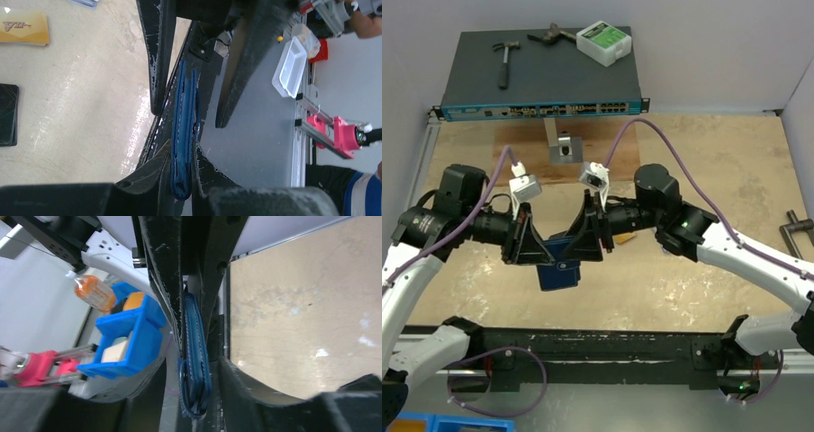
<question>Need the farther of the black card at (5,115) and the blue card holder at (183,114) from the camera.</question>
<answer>The black card.</answer>
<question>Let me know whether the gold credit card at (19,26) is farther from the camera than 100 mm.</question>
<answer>Yes.</answer>
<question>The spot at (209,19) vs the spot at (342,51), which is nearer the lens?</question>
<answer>The spot at (209,19).</answer>
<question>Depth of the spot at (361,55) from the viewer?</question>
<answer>2274 mm.</answer>
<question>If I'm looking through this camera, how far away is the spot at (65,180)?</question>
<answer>321 mm.</answer>
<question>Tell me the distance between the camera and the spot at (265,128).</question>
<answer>630 mm.</answer>
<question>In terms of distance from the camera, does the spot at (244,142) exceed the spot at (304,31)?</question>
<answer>No.</answer>
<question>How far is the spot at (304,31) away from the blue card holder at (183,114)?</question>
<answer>910 mm.</answer>
